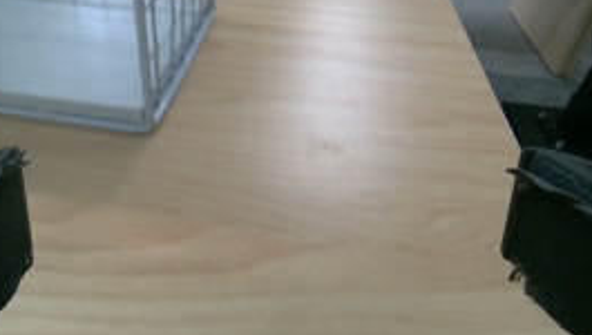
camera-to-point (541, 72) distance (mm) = 1817
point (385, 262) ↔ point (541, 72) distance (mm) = 1850
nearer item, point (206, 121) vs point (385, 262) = point (385, 262)
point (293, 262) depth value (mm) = 195
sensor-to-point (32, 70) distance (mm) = 250
